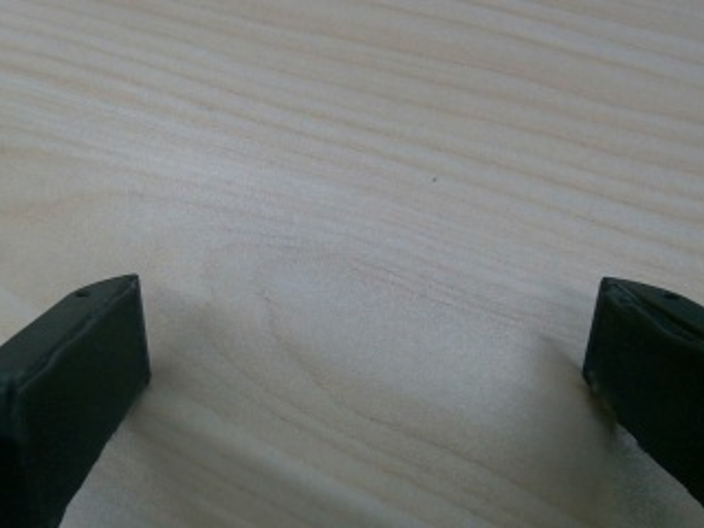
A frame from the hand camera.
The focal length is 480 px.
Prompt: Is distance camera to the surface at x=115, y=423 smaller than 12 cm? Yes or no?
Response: yes

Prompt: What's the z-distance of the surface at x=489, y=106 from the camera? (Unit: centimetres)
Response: The surface at x=489, y=106 sits about 13.4 cm away.

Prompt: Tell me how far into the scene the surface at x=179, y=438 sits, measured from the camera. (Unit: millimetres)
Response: It's about 90 mm away.

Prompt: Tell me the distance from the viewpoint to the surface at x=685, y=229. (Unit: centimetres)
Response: Roughly 11.8 cm from the viewpoint.

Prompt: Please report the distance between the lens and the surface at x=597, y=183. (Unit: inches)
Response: It's roughly 4.8 in from the lens.

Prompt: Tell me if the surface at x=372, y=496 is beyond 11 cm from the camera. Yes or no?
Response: no

